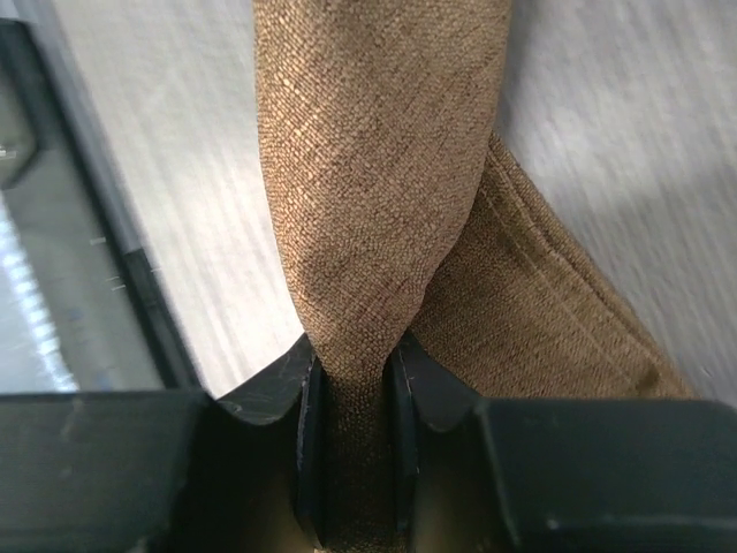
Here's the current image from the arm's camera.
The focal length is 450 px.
the spot at (691, 186) camera range - 10.0 centimeters
closest to lens, the spot at (30, 143) or the spot at (706, 91) - the spot at (706, 91)
the spot at (539, 80) camera depth - 11.2 centimeters
estimated 3D distance, the spot at (477, 204) to the spot at (540, 39) - 4.3 centimeters
